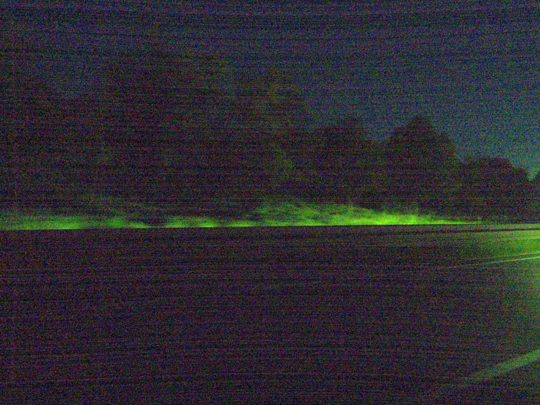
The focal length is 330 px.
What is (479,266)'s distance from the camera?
795 cm

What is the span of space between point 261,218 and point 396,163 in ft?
74.7

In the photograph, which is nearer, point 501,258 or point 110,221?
point 501,258

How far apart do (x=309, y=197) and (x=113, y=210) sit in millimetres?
28195

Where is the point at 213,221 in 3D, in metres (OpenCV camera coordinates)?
(-4.16, 1.32, 24.90)

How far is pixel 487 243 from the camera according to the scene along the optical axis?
10.7 m

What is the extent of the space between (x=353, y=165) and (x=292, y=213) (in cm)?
929

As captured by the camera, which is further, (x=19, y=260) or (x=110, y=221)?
(x=110, y=221)

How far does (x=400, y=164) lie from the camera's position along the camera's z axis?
4174 centimetres

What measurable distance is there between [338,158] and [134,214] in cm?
2199

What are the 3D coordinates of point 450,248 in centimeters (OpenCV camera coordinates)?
(555, 136, 986)

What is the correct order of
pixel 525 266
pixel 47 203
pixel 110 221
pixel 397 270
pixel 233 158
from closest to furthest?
1. pixel 397 270
2. pixel 525 266
3. pixel 110 221
4. pixel 47 203
5. pixel 233 158

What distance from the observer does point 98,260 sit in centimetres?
557

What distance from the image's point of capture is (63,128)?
3513 cm

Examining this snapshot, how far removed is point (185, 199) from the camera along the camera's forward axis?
1431 inches

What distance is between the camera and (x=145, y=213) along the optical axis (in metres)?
27.7

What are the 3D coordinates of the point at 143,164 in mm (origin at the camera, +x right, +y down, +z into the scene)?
(-12662, -3627, 34535)

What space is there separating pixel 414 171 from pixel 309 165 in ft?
45.4

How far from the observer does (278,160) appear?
30.7m

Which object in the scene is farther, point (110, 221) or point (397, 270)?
point (110, 221)

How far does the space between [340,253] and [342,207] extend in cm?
3771

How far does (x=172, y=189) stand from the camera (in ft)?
132

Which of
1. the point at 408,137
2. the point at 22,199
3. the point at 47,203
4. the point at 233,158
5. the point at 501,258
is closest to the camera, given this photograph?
the point at 501,258
